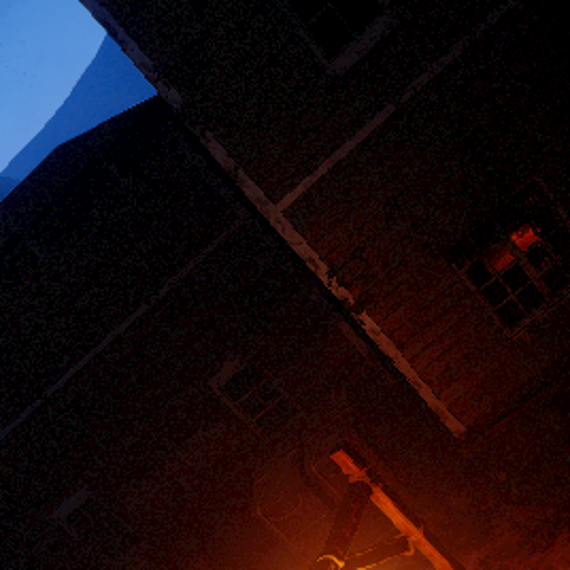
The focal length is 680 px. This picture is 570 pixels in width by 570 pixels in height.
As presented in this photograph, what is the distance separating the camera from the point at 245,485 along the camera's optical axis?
1229cm

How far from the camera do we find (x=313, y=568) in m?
5.18

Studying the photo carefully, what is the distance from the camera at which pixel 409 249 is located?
329 inches

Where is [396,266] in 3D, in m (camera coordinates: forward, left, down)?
(8.42, -1.40, -0.17)

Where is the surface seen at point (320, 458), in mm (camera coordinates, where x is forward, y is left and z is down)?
(9964, -551, 2646)

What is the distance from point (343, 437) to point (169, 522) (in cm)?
450

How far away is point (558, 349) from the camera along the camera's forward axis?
28.4ft

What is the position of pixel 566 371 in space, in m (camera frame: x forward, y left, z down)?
(8.62, -3.69, 1.15)

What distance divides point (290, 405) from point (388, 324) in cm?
451

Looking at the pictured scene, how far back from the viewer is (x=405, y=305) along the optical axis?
8519 mm

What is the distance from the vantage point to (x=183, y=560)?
11909 millimetres

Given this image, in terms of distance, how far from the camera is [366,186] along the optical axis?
820 centimetres

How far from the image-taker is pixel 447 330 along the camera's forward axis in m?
8.60

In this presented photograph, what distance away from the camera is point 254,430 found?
11987mm

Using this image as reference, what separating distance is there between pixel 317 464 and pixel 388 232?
3753mm

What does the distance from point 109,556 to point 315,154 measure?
8932mm
